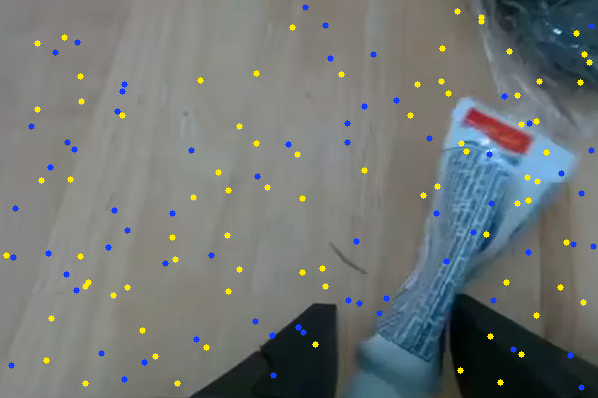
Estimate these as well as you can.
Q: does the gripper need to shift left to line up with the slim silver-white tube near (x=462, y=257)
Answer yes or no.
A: no
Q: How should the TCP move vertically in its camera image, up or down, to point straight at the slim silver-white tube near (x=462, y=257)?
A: up
